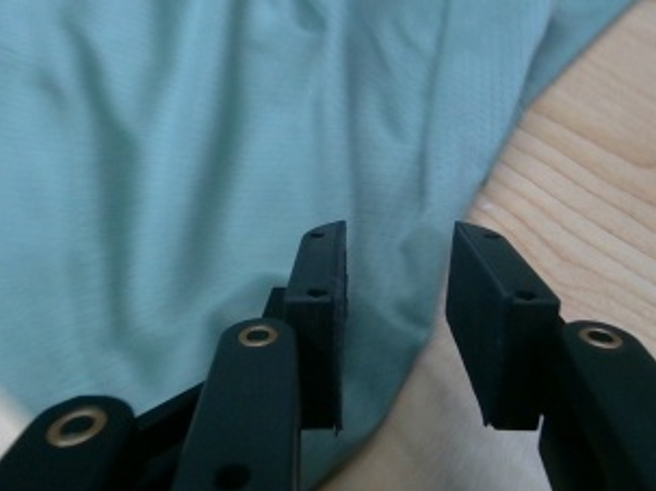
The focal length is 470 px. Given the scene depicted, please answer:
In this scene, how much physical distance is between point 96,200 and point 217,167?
3.6 centimetres

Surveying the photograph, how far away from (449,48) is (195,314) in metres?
0.139

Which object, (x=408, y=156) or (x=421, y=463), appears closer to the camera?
(x=421, y=463)

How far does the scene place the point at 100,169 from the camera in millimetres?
147

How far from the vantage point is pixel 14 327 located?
0.122 m

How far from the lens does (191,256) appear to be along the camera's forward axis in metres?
0.135

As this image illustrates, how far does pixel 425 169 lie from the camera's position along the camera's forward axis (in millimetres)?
152

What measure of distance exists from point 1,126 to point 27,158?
0.017 meters

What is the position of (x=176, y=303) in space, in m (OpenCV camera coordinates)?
(-0.040, 0.016, 0.128)

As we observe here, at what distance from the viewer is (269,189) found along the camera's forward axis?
0.481 ft

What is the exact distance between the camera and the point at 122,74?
0.169 m

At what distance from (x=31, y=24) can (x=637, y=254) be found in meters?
0.225

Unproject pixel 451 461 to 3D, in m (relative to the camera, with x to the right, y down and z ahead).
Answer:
(0.030, 0.052, 0.111)

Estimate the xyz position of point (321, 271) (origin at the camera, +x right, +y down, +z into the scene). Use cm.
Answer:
(-0.1, 0.4, 8.2)

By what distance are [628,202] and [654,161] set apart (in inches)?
0.99

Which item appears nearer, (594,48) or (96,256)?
(96,256)

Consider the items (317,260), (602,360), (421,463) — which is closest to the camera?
(602,360)

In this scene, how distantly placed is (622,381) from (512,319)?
17mm

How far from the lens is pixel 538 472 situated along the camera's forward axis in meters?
0.109

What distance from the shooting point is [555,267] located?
0.448 ft

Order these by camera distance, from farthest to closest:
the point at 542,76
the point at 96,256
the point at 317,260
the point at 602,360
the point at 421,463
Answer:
the point at 542,76 > the point at 96,256 > the point at 421,463 > the point at 317,260 > the point at 602,360

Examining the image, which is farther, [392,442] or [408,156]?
[408,156]

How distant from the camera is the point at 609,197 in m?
0.151
